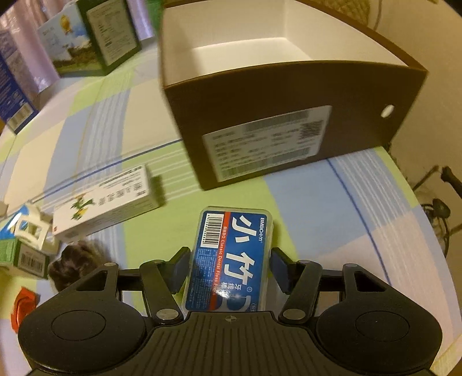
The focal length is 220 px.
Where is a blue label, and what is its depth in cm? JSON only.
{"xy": [225, 281], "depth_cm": 12.0}
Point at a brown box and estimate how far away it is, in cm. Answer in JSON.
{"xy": [329, 88], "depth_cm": 12.9}
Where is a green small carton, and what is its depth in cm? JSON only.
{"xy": [93, 46], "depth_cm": 28.9}
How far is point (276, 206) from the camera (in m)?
0.196
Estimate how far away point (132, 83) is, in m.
0.326
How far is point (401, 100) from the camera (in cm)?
15.1
